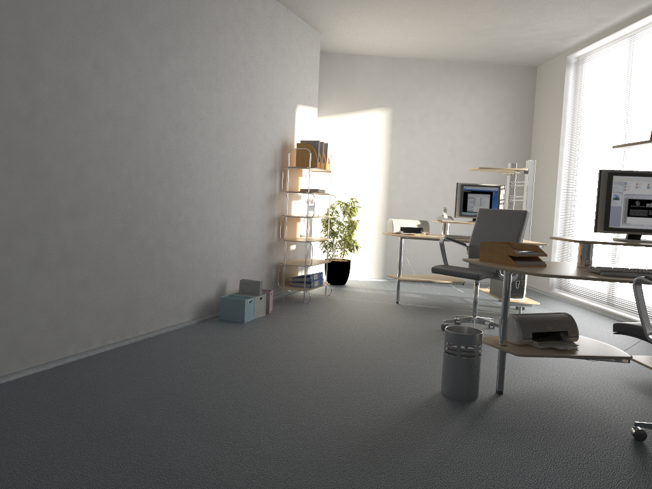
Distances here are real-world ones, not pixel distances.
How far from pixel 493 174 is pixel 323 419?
579 cm

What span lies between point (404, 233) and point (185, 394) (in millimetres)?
3513

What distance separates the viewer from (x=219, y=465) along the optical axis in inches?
86.6

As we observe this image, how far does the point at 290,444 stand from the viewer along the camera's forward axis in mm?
2418

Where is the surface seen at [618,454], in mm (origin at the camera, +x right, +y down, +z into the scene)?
(1279, 920, 2468)

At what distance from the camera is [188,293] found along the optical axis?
4.56m

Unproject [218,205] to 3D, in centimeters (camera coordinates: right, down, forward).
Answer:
(-93, -34, 486)

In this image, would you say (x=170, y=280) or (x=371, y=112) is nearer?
(x=170, y=280)

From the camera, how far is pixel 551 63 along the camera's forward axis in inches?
286

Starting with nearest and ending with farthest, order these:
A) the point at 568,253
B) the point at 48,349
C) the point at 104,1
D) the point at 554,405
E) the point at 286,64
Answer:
1. the point at 554,405
2. the point at 48,349
3. the point at 104,1
4. the point at 286,64
5. the point at 568,253

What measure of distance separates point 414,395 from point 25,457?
1898mm

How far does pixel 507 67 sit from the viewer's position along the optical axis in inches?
300

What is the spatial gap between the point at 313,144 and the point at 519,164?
333 cm

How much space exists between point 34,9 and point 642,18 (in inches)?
207

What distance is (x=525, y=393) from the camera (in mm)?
3244

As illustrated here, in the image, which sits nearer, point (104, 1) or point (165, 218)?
point (104, 1)

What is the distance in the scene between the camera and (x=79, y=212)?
346 centimetres

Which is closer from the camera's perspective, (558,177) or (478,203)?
(478,203)

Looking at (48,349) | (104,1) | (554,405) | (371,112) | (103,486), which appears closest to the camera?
(103,486)

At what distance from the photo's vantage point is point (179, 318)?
176 inches

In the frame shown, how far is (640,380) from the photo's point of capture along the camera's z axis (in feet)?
11.8

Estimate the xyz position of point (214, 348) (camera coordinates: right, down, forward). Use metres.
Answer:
(-0.77, 0.72, 3.89)

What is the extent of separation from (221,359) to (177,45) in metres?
2.33
